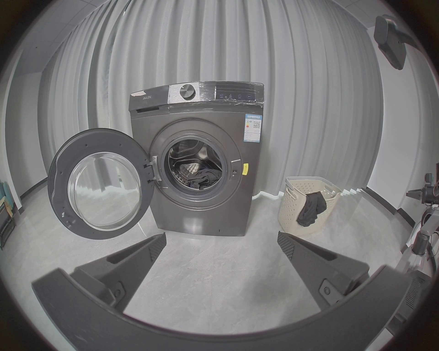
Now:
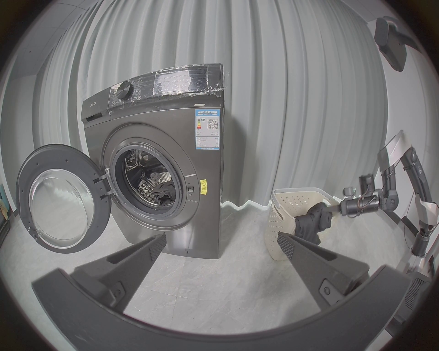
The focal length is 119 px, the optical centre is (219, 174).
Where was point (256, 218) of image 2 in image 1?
[269, 205]
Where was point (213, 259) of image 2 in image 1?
[239, 237]
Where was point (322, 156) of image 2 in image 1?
[324, 152]
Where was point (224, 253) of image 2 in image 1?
[247, 232]
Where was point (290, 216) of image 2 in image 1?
[302, 194]
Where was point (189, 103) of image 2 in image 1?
[241, 109]
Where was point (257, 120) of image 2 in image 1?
[270, 121]
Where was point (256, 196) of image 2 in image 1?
[268, 187]
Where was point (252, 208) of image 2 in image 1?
[265, 198]
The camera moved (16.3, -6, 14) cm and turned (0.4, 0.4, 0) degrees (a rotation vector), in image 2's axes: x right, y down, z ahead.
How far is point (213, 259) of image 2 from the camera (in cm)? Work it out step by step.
In image 1: (239, 237)
Lens distortion: too large to triangulate
Depth ≈ 58.8 cm
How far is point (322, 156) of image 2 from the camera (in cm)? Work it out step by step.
In image 1: (324, 152)
Lens distortion: too large to triangulate
Depth ≈ 87.6 cm
